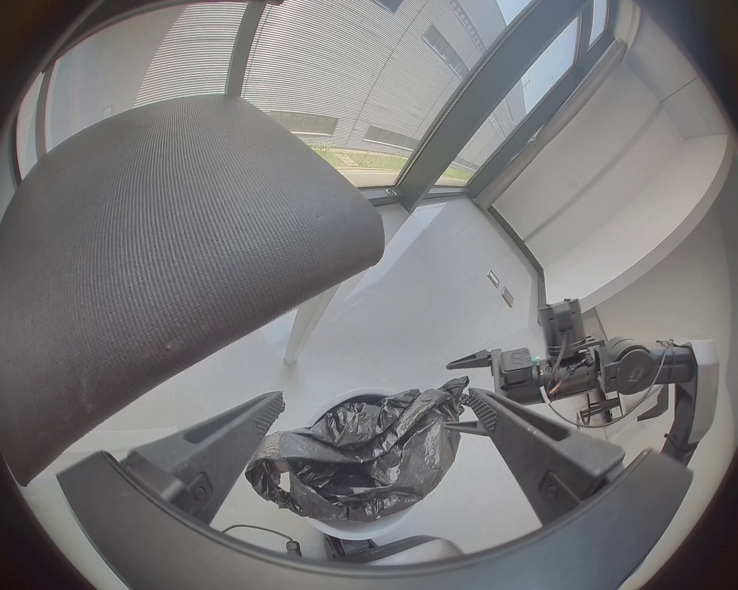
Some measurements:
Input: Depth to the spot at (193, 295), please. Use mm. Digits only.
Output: 63
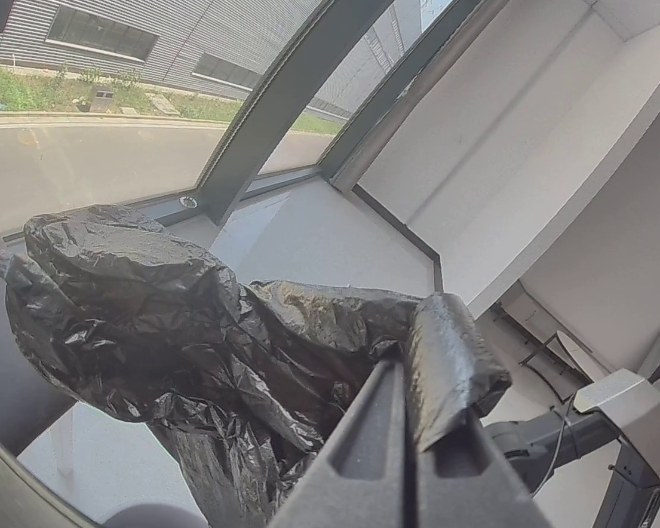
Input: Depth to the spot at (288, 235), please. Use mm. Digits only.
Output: 1642
